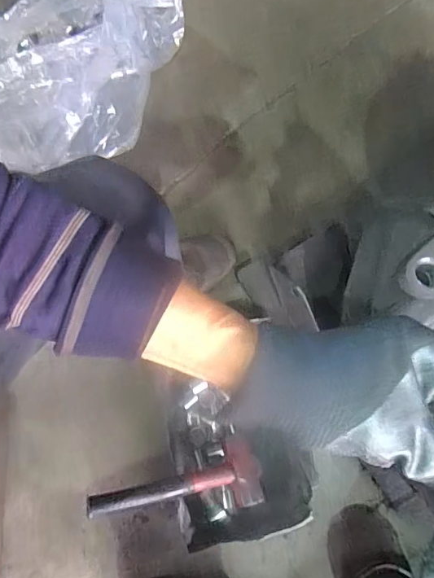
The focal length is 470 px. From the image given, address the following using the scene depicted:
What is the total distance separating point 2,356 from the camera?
357 mm

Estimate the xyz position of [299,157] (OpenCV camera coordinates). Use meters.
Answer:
(0.158, -0.252, 0.878)

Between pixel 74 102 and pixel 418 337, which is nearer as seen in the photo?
pixel 418 337

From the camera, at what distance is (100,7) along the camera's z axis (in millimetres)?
832

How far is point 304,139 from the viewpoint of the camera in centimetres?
88.7

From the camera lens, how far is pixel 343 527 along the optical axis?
709 mm

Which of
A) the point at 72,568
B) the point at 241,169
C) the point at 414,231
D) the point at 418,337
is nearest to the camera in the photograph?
the point at 418,337

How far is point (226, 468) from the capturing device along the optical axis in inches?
27.54

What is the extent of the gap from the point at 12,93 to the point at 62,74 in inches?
3.57

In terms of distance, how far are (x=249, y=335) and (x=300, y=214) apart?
0.62 metres

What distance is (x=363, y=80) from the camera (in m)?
0.93

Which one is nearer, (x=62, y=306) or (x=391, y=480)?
(x=62, y=306)

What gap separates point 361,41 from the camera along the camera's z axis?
93.7cm

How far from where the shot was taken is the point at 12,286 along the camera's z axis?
10.40 inches

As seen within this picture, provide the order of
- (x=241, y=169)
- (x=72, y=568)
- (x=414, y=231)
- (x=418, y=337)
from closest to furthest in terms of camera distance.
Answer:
(x=418, y=337)
(x=414, y=231)
(x=72, y=568)
(x=241, y=169)

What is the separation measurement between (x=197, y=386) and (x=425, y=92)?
2.370ft

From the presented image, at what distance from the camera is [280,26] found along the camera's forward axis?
947mm

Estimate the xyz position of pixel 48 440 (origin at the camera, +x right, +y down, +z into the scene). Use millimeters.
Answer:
(-255, 229, 722)

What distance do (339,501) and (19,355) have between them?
1.827ft

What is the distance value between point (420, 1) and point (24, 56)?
2.614 ft

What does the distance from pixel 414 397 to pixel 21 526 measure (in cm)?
65.9

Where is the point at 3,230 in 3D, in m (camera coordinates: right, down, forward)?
(-0.118, -0.032, 0.258)

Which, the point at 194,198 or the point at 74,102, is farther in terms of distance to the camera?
the point at 194,198
